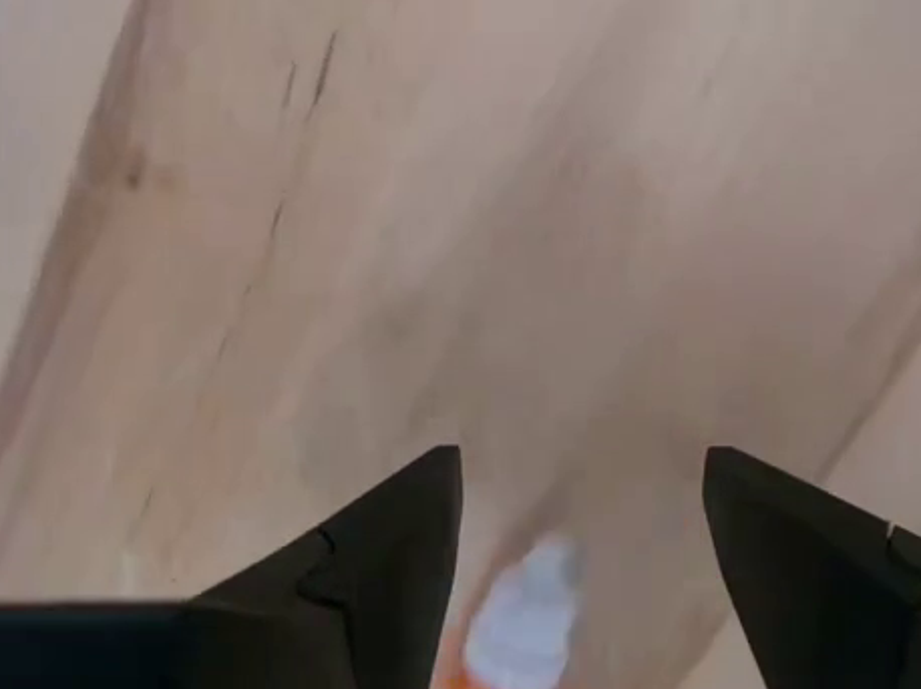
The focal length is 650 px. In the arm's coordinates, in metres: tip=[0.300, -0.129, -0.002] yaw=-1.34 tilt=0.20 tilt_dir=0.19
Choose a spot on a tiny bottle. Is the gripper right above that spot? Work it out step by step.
Tiny bottle: at (519, 637)
Spot straight below the gripper: (583, 464)
Gap right in the picture ≈ -0.011 m
Gap up in the picture ≈ -0.035 m
Picture right, in the arm's axes = (cos(yaw), sin(yaw)) = (cos(-1.34), sin(-1.34)) = (0.229, -0.973)
Picture up, in the arm's axes = (-sin(yaw), cos(yaw)) = (0.973, 0.229)
Move = gap right × picture right + gap up × picture up = -0.011 × (0.229, -0.973) + (-0.035) × (0.973, 0.229) = (-0.037, 0.003) m
Goal = tip + move = (0.300, -0.129) + (-0.037, 0.003) = (0.263, -0.126) m
Length of the move = √((-0.037)² + 0.003²) = 0.037 m
Lined up (within 0.02 m)? 0.037 ≥ 0.02, so no
